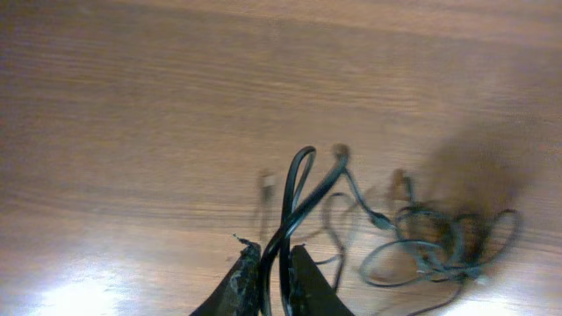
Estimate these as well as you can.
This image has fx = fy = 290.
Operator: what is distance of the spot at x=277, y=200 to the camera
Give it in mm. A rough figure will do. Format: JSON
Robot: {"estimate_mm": 361}
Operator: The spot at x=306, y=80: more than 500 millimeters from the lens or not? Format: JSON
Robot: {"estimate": false}
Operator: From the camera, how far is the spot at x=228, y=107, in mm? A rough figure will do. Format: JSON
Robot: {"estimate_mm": 358}
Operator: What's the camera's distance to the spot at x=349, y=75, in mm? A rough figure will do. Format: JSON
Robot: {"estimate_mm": 363}
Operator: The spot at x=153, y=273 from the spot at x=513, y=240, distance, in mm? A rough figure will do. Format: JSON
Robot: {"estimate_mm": 468}
